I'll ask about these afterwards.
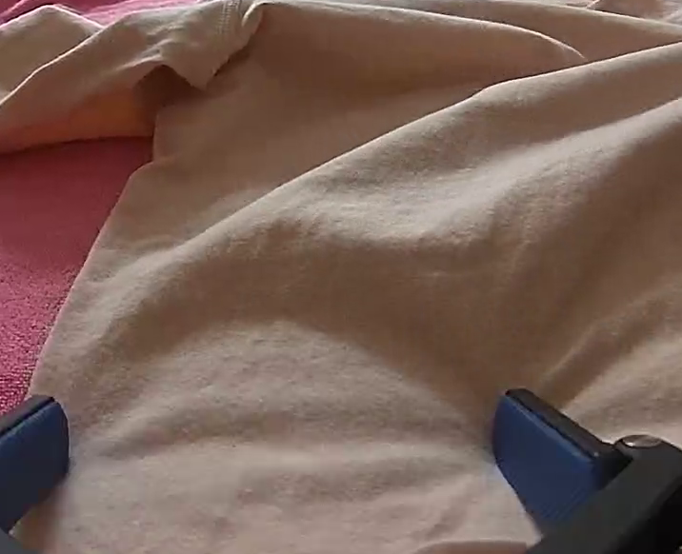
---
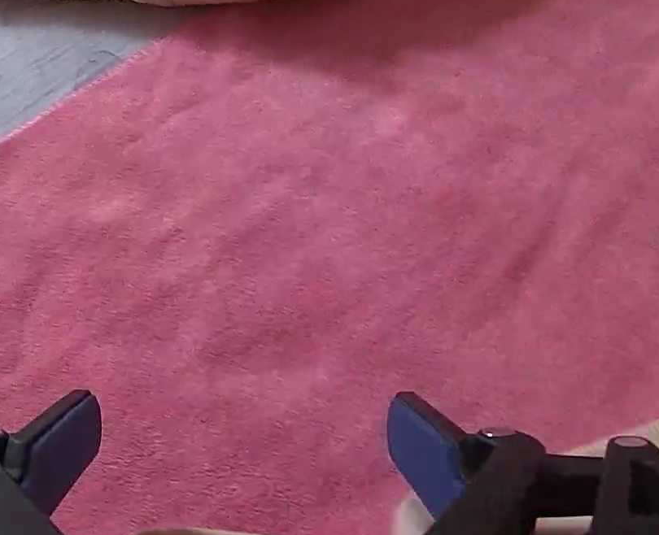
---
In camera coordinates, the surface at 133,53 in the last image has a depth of 29.4 centimetres.
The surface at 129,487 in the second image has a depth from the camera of 16.4 centimetres.
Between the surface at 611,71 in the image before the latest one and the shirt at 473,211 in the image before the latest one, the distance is 11.2 centimetres.
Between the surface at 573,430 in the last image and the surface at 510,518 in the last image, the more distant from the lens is the surface at 573,430 in the last image.
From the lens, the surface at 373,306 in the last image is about 19.5 centimetres away.
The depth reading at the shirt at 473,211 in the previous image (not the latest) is 19.1 centimetres.
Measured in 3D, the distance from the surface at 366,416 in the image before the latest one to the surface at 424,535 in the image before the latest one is 3.1 centimetres.
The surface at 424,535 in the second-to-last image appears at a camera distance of 12.4 centimetres.
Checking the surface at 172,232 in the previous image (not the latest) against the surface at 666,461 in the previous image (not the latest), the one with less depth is the surface at 666,461 in the previous image (not the latest).
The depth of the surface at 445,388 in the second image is 17.7 centimetres.
